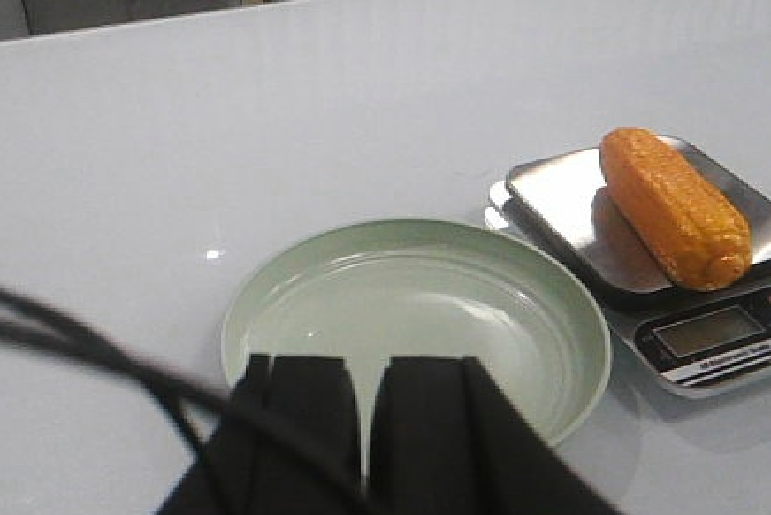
Would you mind estimating how wide the corn at column 697, row 236 is, in cm?
5 cm

So how far away from us is the scale at column 706, row 342 in this picture, in cm?
44 cm

Now find how far the scale at column 706, row 342 is from the corn at column 697, row 236. (in cm)
5 cm

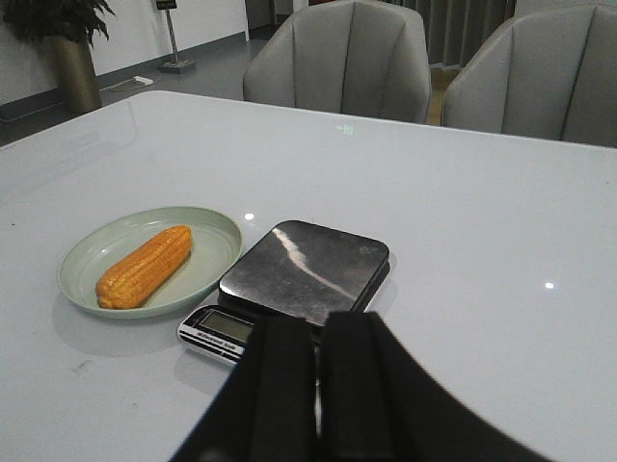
So how far away from us is the scale at column 307, row 271 in this picture, in cm?
47 cm

Now find how far the corn at column 127, row 284 is from the scale at column 307, row 271. (in cm)
17 cm

